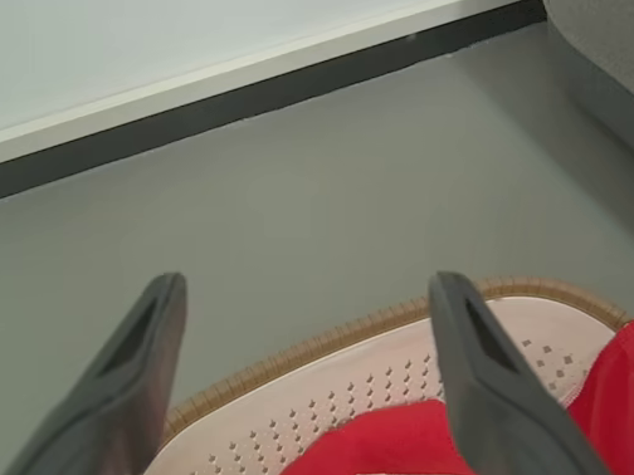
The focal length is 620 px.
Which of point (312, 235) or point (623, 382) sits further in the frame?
point (312, 235)

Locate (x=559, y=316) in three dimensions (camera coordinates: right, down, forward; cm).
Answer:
(14.0, 4.5, 35.1)

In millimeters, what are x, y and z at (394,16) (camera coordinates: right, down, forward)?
(82, -229, 650)

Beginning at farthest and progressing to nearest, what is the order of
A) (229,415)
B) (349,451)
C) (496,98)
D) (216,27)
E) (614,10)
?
(496,98) > (216,27) > (614,10) > (349,451) > (229,415)

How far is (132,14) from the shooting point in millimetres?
533

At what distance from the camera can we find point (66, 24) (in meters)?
0.512

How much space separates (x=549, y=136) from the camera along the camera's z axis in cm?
62.9

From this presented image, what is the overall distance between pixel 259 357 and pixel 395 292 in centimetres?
12.8

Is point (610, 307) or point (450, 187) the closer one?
point (610, 307)

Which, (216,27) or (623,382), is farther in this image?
(216,27)

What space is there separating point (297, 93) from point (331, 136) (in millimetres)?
66

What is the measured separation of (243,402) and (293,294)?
0.713 ft

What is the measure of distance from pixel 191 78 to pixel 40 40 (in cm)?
13.8

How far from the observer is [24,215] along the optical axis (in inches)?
23.04

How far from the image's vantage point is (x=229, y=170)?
0.619 meters

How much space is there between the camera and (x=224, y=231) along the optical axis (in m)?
0.568

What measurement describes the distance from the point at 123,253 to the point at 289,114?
236mm

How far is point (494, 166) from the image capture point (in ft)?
2.005

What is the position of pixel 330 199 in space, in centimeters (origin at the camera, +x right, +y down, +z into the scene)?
(1.5, -3.6, 59.2)

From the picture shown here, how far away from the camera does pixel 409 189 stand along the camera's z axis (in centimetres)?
59.8

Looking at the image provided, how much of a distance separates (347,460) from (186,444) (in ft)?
0.365

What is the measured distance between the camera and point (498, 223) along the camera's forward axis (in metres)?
0.567

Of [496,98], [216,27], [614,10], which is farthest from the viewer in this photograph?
[496,98]
